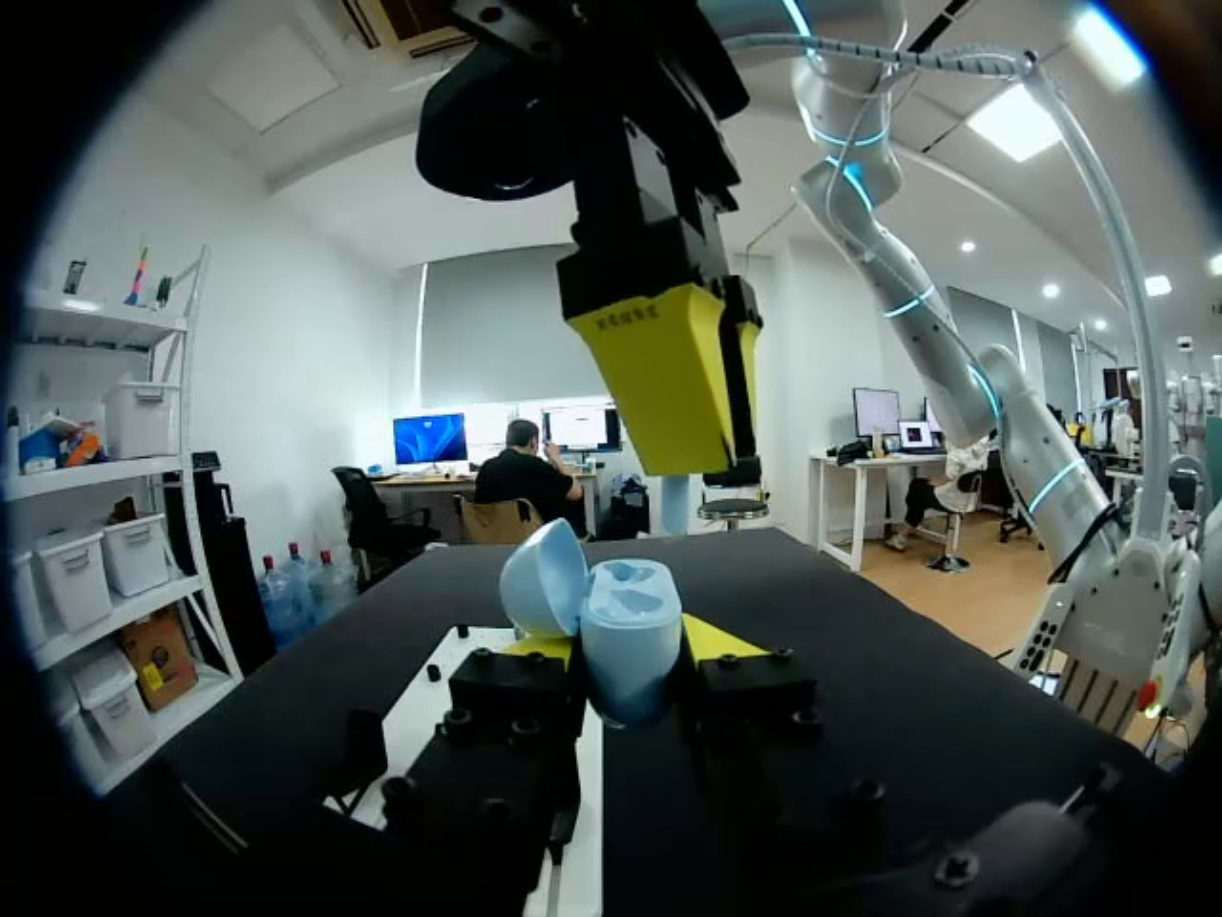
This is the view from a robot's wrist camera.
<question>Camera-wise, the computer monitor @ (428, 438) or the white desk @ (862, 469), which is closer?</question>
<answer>the white desk</answer>
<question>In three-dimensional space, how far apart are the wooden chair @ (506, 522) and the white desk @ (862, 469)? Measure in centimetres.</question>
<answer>roughly 191.7cm</answer>
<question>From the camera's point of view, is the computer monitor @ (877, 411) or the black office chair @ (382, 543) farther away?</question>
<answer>the computer monitor</answer>
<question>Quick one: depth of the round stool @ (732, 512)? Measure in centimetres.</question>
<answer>roughly 188.1cm</answer>
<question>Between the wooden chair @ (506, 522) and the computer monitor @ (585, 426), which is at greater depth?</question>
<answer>the computer monitor</answer>
